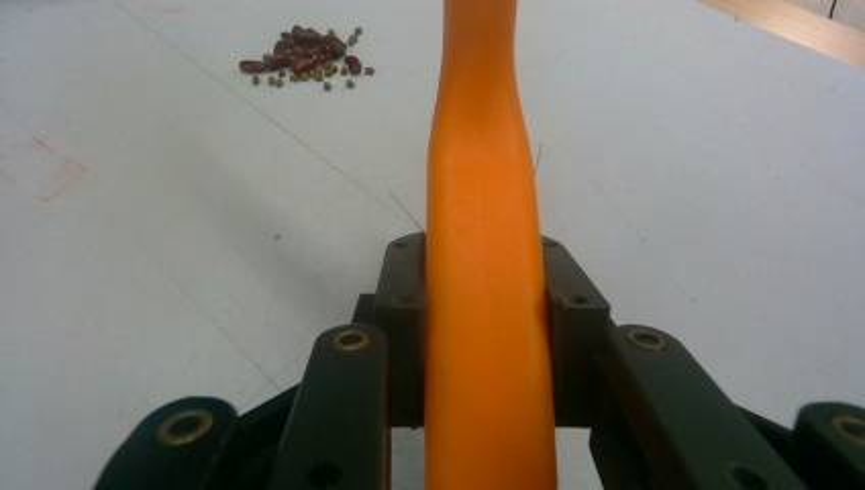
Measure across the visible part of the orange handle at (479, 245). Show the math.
Physical size ≈ 2.3 cm
Edge pixels: (427, 247), (539, 243)
Size in the image = √((539 − 427)² + (247 − 243)²) = 112 px
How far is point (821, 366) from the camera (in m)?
0.190
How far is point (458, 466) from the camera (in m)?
0.072
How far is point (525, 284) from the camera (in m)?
0.085
